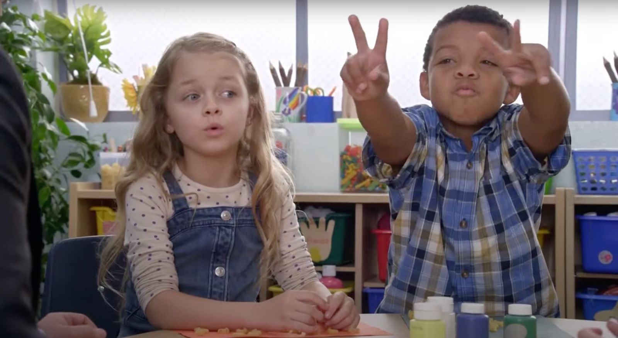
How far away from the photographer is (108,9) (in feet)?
10.7

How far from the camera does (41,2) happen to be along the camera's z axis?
319cm

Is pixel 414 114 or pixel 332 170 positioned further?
pixel 332 170

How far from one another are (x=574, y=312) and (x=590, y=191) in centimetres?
40

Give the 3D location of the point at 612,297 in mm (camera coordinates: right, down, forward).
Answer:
(944, 401, 2354)

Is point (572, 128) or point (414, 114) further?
point (572, 128)

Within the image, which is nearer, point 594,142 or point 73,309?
point 73,309

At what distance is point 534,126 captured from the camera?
126 centimetres

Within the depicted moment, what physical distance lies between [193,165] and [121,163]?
1512 mm

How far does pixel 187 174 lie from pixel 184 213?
9 centimetres

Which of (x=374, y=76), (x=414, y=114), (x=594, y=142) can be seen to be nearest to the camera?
(x=374, y=76)

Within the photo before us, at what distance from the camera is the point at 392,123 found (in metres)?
1.25

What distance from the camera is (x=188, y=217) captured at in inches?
49.9

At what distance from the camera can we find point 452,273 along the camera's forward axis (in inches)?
52.1

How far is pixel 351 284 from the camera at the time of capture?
2613 mm

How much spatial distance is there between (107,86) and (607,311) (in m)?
2.11

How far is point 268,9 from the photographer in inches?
124

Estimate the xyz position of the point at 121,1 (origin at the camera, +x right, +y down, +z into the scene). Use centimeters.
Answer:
(-81, -72, 327)

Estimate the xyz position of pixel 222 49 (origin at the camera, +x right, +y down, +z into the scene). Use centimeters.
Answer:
(-16, -21, 136)

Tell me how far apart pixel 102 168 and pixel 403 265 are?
1.69 meters

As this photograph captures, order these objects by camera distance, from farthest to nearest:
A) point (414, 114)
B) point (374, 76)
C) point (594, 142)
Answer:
point (594, 142)
point (414, 114)
point (374, 76)

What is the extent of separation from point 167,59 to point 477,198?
23.8 inches

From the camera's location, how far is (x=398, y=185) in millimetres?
1358
